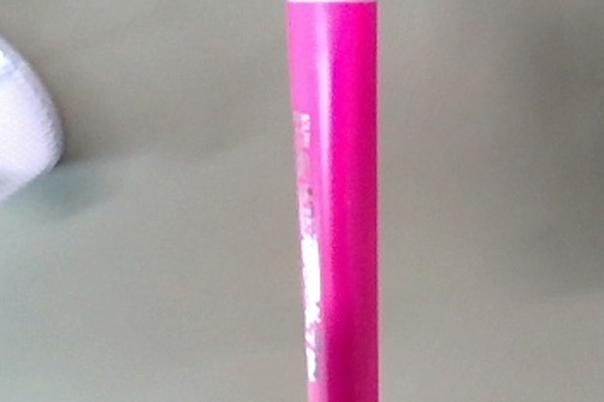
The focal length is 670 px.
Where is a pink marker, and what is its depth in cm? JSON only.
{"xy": [331, 5], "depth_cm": 9.9}
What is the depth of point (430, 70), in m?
0.21
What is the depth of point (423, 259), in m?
0.26
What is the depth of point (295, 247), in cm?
28.4
